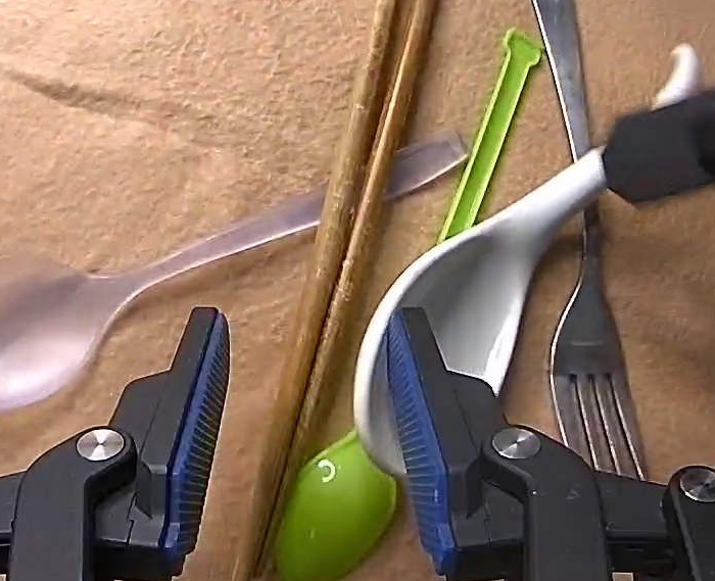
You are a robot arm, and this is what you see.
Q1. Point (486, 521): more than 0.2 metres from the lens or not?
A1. no

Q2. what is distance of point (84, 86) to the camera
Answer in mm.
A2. 158 millimetres

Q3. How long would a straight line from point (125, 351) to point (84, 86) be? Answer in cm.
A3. 7.6 centimetres

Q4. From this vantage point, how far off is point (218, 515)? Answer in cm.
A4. 13.9 centimetres

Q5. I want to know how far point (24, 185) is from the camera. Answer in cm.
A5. 14.9 centimetres

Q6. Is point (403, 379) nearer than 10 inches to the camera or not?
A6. yes

